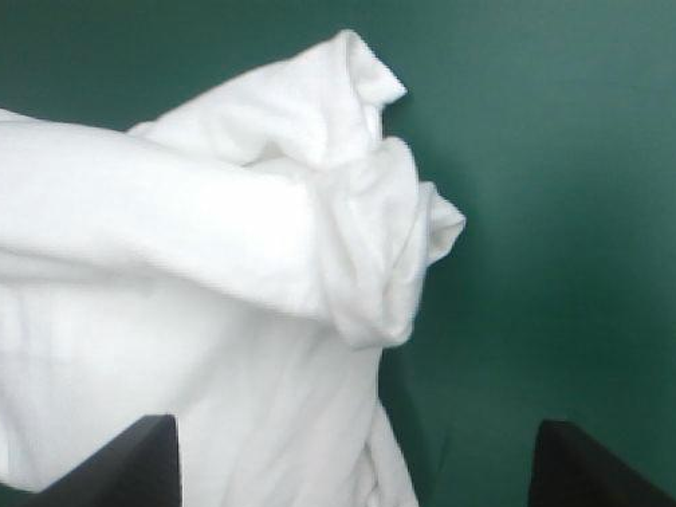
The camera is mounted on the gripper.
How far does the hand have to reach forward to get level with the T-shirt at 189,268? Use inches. 2.4 in
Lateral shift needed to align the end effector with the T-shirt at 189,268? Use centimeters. 4.3 cm to the left
